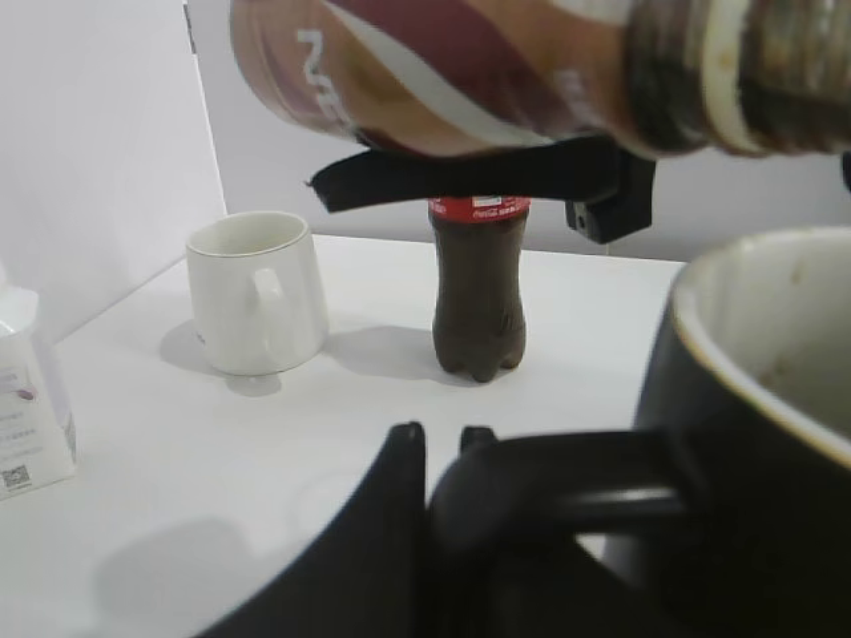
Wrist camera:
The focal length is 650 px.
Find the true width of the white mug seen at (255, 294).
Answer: About 8.7 cm.
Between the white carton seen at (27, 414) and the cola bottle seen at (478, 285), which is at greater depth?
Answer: Looks like the cola bottle.
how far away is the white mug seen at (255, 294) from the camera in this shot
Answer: The camera is 41.9 cm from the white mug seen at (255, 294).
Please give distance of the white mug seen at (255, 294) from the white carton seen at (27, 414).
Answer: Roughly 14.0 cm.
